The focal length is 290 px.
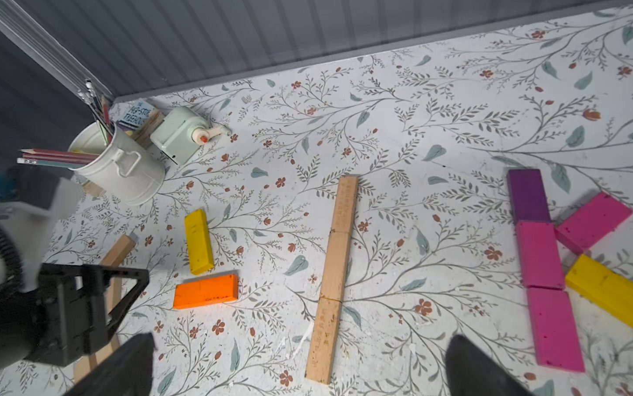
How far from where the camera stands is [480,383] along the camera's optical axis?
0.270 ft

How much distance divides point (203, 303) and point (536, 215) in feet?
1.304

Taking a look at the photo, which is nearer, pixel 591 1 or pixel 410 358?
pixel 410 358

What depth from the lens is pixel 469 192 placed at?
0.364 meters

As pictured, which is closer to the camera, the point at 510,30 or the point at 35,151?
the point at 35,151

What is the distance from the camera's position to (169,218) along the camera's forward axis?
0.485 metres

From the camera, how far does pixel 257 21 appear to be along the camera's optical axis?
1.709 feet

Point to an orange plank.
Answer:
(205, 291)

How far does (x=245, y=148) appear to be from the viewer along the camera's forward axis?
0.508m

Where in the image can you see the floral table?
[462,108]

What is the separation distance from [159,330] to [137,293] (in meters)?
0.135

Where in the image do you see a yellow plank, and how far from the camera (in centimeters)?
(616,292), 27.5 centimeters

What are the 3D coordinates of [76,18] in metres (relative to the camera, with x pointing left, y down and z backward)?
(0.495, -0.346, -0.566)

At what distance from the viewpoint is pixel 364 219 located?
0.386 metres

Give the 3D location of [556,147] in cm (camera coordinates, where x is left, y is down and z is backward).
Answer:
(-28.0, -5.7, -35.9)

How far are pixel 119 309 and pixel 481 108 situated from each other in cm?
48.1

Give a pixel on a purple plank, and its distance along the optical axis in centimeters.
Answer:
(527,194), 33.1 centimeters

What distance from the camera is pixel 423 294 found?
1.079 feet

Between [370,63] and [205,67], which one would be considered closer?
[370,63]

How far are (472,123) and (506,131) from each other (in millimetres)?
40

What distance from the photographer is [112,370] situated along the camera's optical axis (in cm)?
7.7
